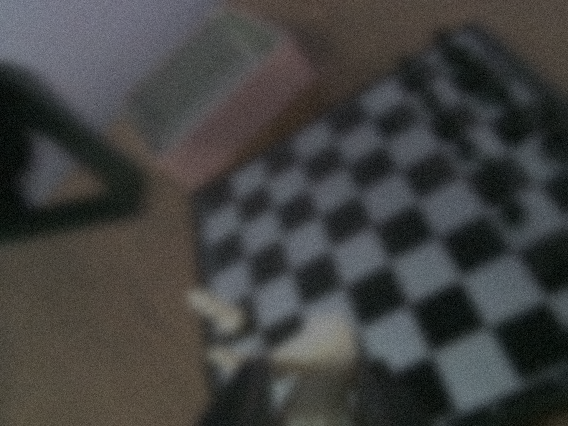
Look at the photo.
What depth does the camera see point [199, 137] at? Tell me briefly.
The depth at point [199, 137] is 44.4 centimeters.
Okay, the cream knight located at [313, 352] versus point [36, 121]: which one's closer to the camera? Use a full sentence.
In this photo, of the cream knight located at [313, 352] and point [36, 121], the one closer to the camera is the cream knight located at [313, 352].
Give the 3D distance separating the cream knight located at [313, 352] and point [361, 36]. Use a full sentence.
As the crow flies, the cream knight located at [313, 352] to point [361, 36] is 44.1 centimeters.
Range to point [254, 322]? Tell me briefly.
Along the camera's viewing axis, point [254, 322] is 32.4 centimeters out.
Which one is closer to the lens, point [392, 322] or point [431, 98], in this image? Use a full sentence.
Looking at point [392, 322] and point [431, 98], the camera sits closer to point [392, 322].
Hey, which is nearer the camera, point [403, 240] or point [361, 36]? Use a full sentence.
When point [403, 240] and point [361, 36] are compared by distance to the camera, the closer is point [403, 240].
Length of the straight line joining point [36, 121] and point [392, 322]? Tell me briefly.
Point [36, 121] and point [392, 322] are 20.3 centimeters apart.
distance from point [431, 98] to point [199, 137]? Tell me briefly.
Straight-line distance, point [431, 98] to point [199, 137]: 20.9 centimeters.
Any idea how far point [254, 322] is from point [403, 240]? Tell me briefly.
The 3D distance between point [254, 322] and point [403, 240] comes to 11.2 centimeters.
